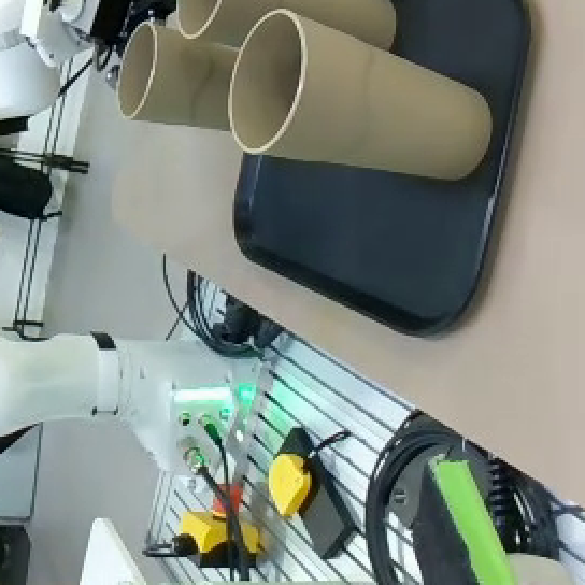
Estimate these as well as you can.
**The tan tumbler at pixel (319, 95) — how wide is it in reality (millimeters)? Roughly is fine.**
72

